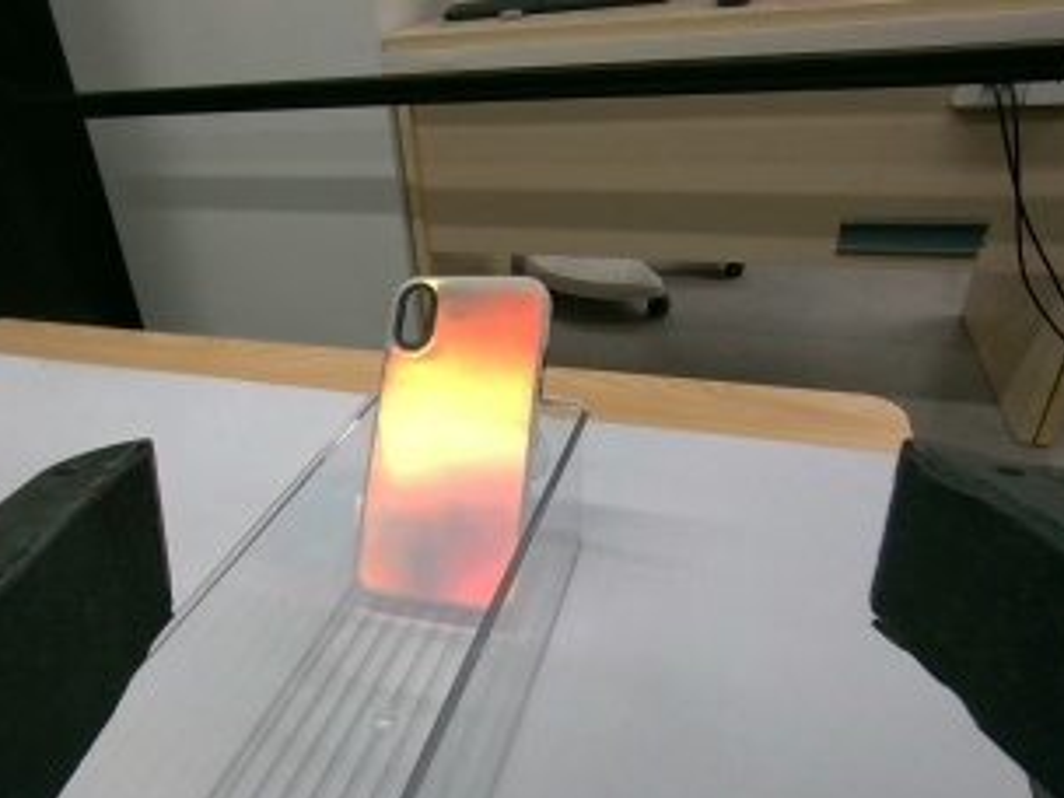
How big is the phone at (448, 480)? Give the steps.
Real size ≈ 14.2 cm
Opposite edges: (430, 599), (479, 277)
Size in pixels = √((479 − 430)² + (599 − 277)²) = 326 px
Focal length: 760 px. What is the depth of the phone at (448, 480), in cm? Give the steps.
Distance = focal length × real size ÷ size in pixels = 760 × 14.2 ÷ 326 = 33.1 cm
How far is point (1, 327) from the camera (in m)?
0.72
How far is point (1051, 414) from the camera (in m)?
1.35
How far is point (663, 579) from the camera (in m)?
0.33
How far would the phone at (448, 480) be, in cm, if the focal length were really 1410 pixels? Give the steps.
Distance = focal length × real size ÷ size in pixels = 1410 × 14.2 ÷ 326 = 61.4 cm
